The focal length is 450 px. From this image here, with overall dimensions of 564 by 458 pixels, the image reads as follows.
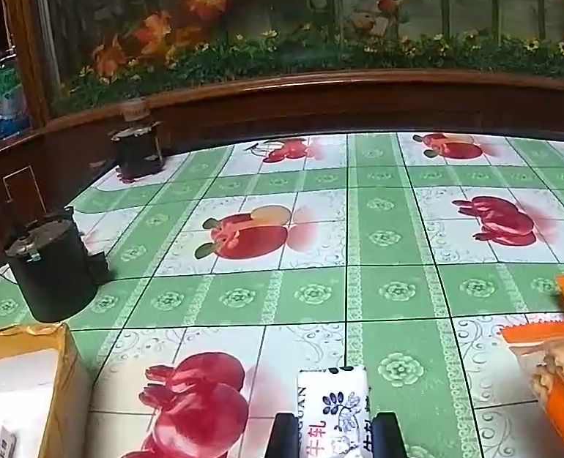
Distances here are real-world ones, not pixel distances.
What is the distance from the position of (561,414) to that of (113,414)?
20.9cm

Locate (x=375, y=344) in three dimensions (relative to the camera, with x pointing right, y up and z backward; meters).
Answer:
(0.051, -0.062, -0.235)

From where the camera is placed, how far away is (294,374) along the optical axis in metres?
0.224

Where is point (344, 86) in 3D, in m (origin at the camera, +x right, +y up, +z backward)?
(0.157, 0.383, -1.153)

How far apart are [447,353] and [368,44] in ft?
3.719

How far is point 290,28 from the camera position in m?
1.186

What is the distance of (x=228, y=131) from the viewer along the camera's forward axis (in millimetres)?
1236

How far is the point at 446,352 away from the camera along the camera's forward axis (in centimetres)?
22.1

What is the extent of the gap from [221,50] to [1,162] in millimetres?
747

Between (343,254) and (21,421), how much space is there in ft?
0.789

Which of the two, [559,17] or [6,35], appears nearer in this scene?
[559,17]

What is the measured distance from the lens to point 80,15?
1.178 meters

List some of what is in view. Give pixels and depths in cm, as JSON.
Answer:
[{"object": "small white nougat candy", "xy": [333, 427], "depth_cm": 10.9}, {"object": "green fruit-print tablecloth", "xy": [397, 255], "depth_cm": 31.2}]

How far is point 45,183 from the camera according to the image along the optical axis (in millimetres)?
1315

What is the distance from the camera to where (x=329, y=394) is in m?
0.116

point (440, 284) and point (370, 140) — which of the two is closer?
point (440, 284)

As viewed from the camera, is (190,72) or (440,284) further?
(190,72)

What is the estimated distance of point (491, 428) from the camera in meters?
0.173
